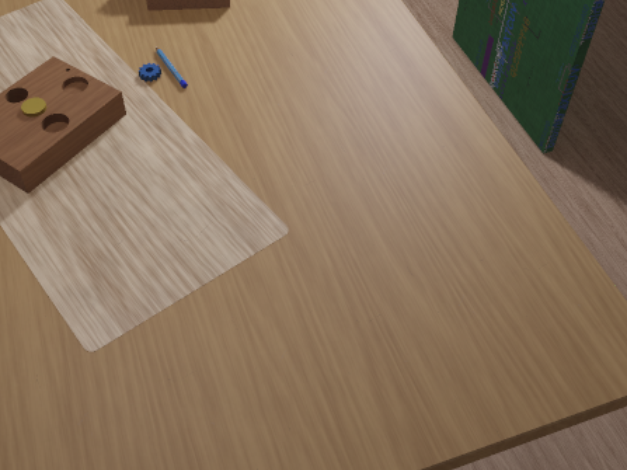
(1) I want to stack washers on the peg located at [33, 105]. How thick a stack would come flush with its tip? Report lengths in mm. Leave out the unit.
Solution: 6
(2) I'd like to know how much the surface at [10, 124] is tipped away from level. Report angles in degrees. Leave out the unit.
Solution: 0
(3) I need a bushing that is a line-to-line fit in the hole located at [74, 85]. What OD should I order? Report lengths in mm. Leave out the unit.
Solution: 37
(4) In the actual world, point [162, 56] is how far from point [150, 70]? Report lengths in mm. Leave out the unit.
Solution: 32
